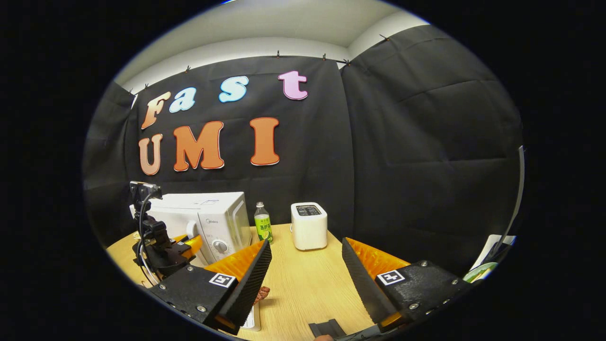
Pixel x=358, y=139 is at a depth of 92.3cm.
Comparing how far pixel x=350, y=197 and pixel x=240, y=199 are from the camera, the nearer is pixel x=240, y=199.
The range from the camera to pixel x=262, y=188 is 80.3cm.
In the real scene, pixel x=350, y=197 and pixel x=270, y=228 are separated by 57.0cm, point to point.
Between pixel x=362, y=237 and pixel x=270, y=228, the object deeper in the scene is pixel x=362, y=237.
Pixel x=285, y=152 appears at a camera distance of 82.7cm.
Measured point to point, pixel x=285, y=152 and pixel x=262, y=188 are 25.9cm apart.
